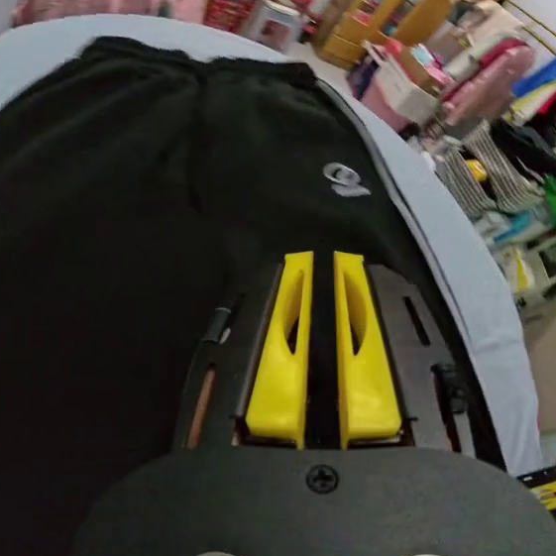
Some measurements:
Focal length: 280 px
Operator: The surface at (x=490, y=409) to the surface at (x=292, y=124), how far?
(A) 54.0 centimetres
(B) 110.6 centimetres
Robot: A
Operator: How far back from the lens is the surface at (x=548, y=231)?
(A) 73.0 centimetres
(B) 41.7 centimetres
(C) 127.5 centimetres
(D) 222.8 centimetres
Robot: C
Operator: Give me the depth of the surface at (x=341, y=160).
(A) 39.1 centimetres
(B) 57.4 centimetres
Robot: A
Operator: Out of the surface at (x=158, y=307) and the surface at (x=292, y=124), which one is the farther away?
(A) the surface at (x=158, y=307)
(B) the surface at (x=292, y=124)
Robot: B
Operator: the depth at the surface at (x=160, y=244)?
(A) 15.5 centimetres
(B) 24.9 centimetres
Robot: B
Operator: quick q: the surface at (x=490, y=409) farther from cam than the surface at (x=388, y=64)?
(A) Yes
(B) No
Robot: B
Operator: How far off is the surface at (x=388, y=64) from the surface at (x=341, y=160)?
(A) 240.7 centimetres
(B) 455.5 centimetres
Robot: A
